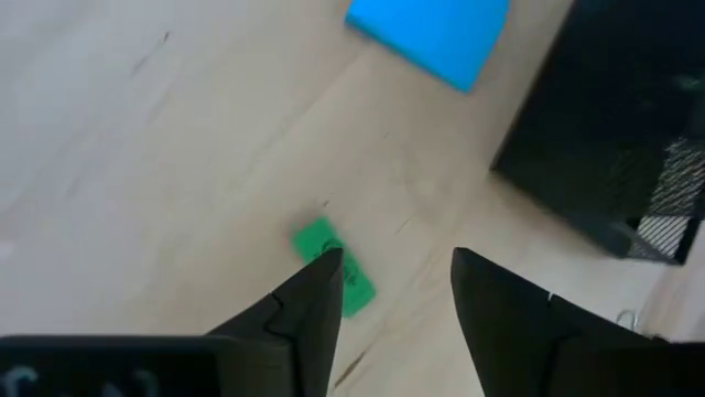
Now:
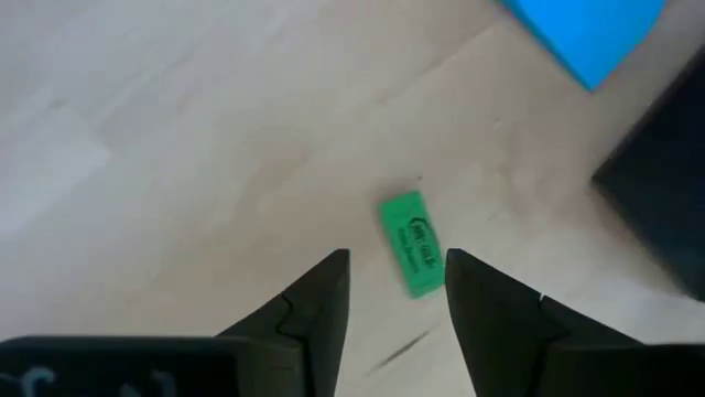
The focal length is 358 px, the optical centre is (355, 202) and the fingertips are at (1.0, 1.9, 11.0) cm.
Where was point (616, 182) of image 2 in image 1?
[513, 167]
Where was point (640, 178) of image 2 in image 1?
[533, 159]
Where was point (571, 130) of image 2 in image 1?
[458, 131]
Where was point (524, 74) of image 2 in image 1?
[402, 90]
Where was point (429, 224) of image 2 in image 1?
[342, 244]
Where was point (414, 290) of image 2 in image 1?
[345, 308]
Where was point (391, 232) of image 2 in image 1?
[307, 258]
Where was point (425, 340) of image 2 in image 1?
[366, 359]
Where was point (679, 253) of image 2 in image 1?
[586, 218]
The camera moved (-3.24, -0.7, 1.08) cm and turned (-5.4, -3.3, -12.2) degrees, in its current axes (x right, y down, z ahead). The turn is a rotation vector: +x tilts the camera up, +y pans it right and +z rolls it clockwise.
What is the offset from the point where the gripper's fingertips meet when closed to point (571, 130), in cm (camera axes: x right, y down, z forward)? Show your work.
In image 1: (458, 131)
Lens distortion: small
With the camera's turn undone = (458, 131) rotated by (5.4, 3.3, 12.2) degrees = (500, 120)
Shift in x = 500 − 571 = -71 px
Pixels from centre = 500 − 355 = 145 px
Depth = (focal length × move right − pixels from centre × move ahead) ÷ shift = (358 × (-3.24) − 145 × 1.08) ÷ (-71) = (-1159.92 − 156.6) ÷ (-71) = -1316.52 ÷ (-71) = 18.5 cm
Right of the camera = (x − centre x) × depth ÷ focal length = (571 − 355) × 18.5 ÷ 358 = 11.2 cm
Down from the camera = (y − centre y) × depth ÷ focal length = (130 − 202) × 18.5 ÷ 358 = -3.7 cm
From the fingertips = (right, down, depth) − fingertips = (11.2, -3.7, 18.5) − (1.0, 1.9, 11.0) = (10.2, -5.6, 7.5) cm
Between the fingers? no
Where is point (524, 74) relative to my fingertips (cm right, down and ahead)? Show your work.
In image 1: (402, 90)
Lens distortion: small
With the camera's turn undone = (402, 90) rotated by (5.4, 3.3, 12.2) degrees = (452, 66)
Shift in x = 452 − 524 = -72 px
Pixels from centre = 452 − 355 = 97 px
Depth = (focal length × move right − pixels from centre × move ahead) ÷ shift = (358 × (-3.24) − 97 × 1.08) ÷ (-72) = (-1159.92 − 104.76) ÷ (-72) = -1264.68 ÷ (-72) = 17.6 cm
Right of the camera = (x − centre x) × depth ÷ focal length = (524 − 355) × 17.6 ÷ 358 = 8.3 cm
Down from the camera = (y − centre y) × depth ÷ focal length = (74 − 202) × 17.6 ÷ 358 = -6.3 cm
From the fingertips = (right, down, depth) − fingertips = (8.3, -6.3, 17.6) − (1.0, 1.9, 11.0) = (7.3, -8.2, 6.6) cm
Between the fingers? no
